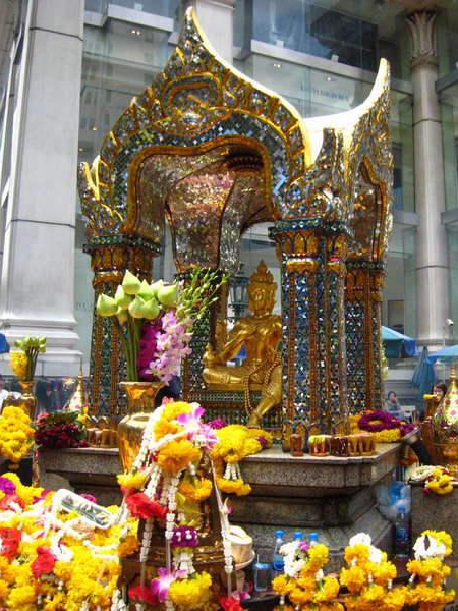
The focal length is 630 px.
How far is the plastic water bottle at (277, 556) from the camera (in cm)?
466.0
